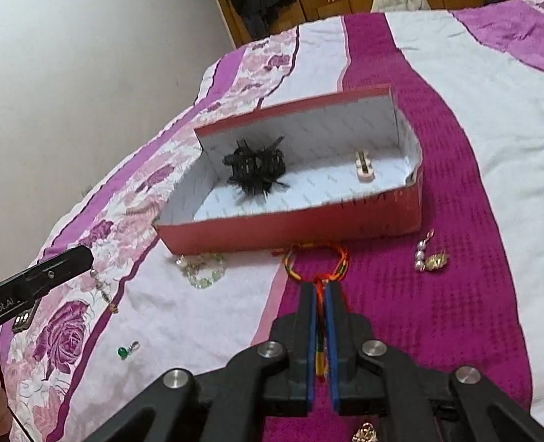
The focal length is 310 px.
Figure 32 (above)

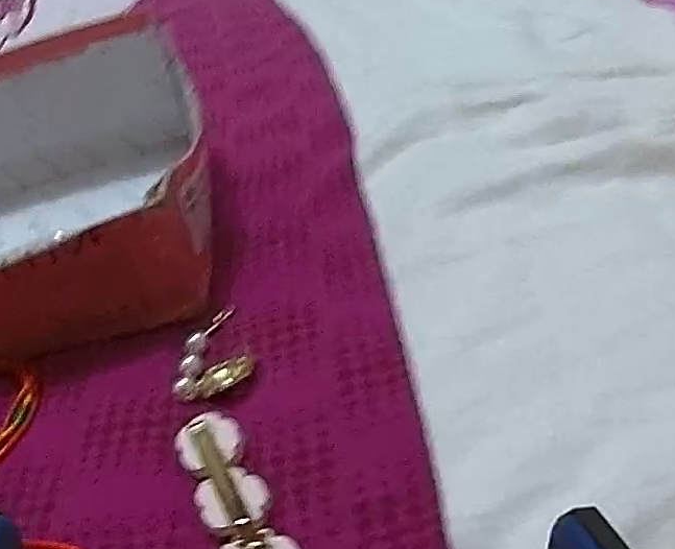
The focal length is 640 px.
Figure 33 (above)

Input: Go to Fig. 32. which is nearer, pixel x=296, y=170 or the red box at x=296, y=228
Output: red box at x=296, y=228
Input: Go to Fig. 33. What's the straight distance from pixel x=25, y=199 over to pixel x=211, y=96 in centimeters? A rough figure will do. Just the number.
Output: 14
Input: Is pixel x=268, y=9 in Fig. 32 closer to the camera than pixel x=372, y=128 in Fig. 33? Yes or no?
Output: no
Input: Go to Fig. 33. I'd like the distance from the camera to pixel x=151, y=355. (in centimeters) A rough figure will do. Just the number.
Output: 22
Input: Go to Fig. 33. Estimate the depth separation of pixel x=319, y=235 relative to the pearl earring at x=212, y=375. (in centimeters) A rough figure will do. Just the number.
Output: 6
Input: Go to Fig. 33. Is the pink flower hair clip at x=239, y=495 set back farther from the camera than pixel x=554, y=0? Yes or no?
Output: no
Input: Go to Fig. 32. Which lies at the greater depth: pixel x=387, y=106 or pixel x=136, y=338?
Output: pixel x=387, y=106
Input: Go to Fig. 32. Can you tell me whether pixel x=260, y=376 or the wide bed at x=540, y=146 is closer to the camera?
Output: pixel x=260, y=376
